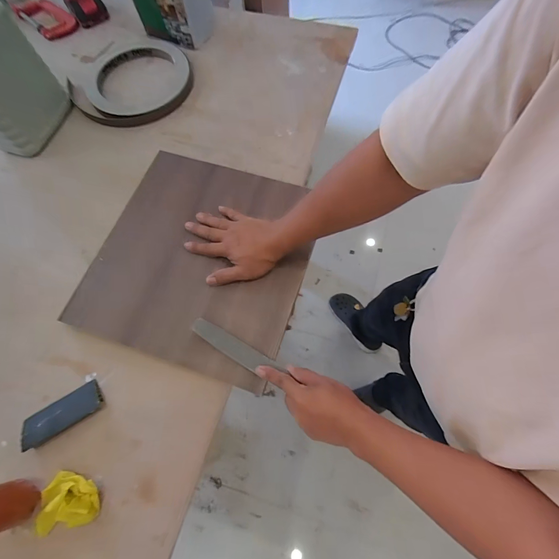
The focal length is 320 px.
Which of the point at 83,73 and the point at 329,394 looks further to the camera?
the point at 83,73

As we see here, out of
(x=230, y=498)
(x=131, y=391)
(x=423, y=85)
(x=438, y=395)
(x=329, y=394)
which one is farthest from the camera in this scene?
(x=230, y=498)

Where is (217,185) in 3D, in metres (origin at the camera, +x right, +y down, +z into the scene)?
(-0.114, -0.174, 0.589)

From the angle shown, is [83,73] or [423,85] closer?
[423,85]

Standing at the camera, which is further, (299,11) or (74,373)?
(299,11)

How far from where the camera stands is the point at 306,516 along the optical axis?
1043mm

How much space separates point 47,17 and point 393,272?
4.478 feet

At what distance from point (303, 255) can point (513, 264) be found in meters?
0.324

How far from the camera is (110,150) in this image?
0.662 m

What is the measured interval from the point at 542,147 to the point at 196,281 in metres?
0.452

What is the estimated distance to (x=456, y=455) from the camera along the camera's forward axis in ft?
1.070

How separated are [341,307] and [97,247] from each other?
2.915 feet

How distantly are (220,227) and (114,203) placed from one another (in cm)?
25.1

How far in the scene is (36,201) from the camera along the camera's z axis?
0.622 meters

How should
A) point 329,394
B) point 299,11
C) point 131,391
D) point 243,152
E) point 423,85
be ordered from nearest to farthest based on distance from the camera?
point 423,85 < point 329,394 < point 131,391 < point 243,152 < point 299,11

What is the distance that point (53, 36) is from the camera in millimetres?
814

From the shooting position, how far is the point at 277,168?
63.6 cm

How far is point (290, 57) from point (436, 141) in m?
0.602

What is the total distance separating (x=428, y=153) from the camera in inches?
11.20

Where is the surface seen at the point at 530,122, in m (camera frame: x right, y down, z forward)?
(0.159, -0.100, 0.203)

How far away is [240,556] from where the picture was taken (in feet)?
3.398

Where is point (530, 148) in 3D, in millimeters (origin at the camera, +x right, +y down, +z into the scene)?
(162, -84, 207)

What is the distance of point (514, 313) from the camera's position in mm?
243
